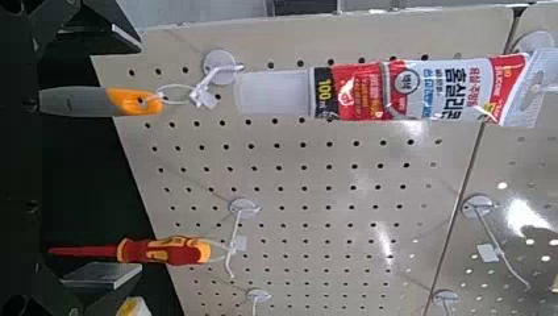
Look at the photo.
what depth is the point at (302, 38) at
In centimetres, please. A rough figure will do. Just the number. 26
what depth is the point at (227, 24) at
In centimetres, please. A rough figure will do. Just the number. 26
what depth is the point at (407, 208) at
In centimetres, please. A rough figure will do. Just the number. 35
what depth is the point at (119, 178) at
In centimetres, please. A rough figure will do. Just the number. 38
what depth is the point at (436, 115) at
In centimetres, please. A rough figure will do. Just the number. 19
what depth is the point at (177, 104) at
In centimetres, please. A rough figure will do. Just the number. 31
